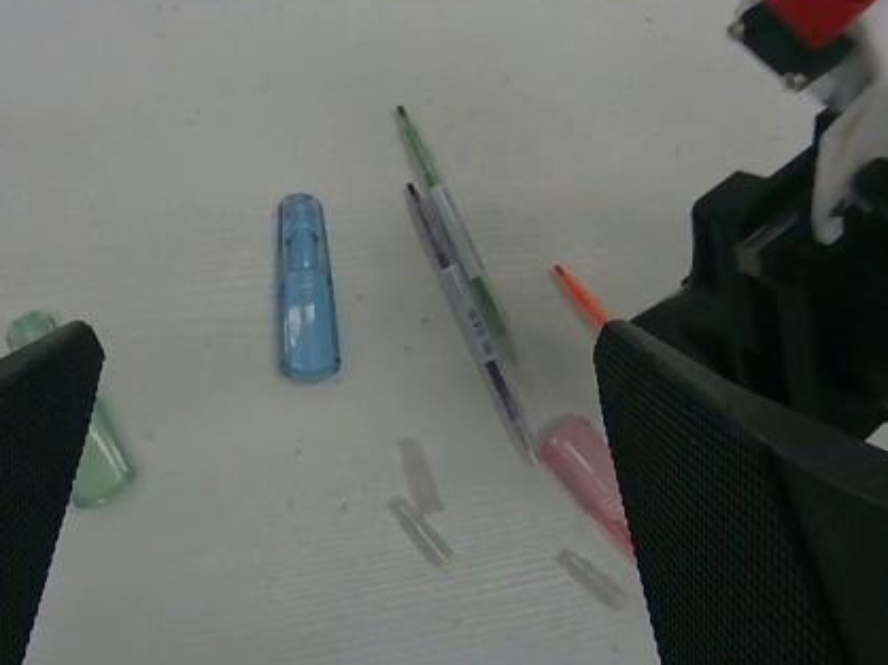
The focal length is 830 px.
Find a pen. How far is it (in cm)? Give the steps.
Position in the image: (457, 294)
Endpoints: (409, 183), (533, 461)
Span in pixels = sqrt((533 - 409)^2 + (461 - 183)^2) = 304 px
True span: about 14.4 cm
Distance from the camera = focal length * true span / span in pixels = 830 * 14.4 / 304 = 39.3 cm
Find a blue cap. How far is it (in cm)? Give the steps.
Position in the image: (306, 307)
Endpoints: (296, 194), (311, 380)
Span in pixels = sqrt((311 - 296)^2 + (380 - 194)^2) = 187 px
True span: about 8.5 cm
Distance from the camera = focal length * true span / span in pixels = 830 * 8.5 / 187 = 37.7 cm
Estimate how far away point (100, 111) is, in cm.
38.0
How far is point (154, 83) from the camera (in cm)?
38.8
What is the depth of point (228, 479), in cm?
35.9
